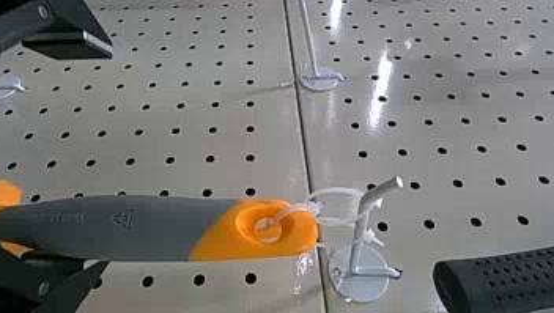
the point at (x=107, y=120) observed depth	0.265 m
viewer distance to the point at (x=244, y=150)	0.250 m
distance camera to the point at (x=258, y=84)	0.294 m
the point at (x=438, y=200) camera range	0.226 m
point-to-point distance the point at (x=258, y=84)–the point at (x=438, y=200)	0.166 m
